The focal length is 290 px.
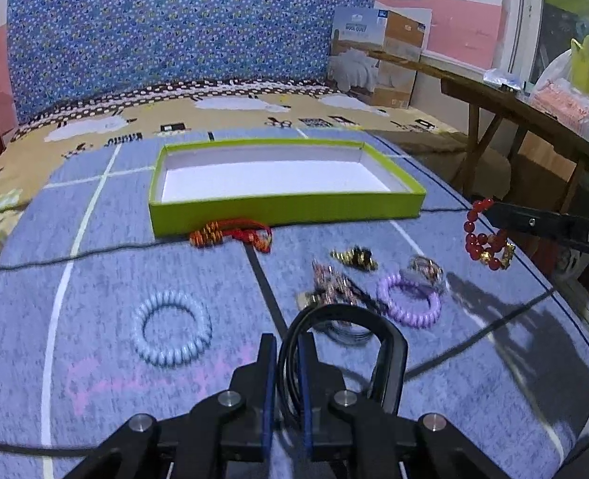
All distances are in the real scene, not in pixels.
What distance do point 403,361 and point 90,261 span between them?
0.769ft

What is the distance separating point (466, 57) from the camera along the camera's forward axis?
104.2 centimetres

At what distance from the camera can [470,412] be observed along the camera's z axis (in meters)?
0.133

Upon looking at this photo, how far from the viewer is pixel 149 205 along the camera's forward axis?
21.1 centimetres

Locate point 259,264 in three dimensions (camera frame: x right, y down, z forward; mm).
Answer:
(-27, 19, 220)

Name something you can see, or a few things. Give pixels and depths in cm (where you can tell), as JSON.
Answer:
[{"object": "pink hair tie", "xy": [330, 284]}, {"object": "floral headboard", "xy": [177, 37], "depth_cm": 103.8}, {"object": "red knotted cord", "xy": [233, 235]}, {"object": "pale blue coil band", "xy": [172, 329]}, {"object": "wooden table", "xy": [520, 112]}, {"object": "purple coil band", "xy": [410, 303]}]

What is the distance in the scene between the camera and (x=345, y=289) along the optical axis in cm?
20.0

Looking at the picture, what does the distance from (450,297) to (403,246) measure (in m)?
0.069

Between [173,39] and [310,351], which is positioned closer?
[310,351]

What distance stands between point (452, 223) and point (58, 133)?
109.4cm

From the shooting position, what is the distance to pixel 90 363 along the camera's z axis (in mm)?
130

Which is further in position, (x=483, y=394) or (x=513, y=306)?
(x=513, y=306)

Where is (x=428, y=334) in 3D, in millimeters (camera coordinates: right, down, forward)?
(96, 66, 183)

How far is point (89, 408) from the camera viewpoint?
108mm

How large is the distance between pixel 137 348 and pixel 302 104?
1.099 m

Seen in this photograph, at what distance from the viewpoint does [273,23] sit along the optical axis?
1185 mm

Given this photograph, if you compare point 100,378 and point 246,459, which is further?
point 100,378

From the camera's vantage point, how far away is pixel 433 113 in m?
1.293
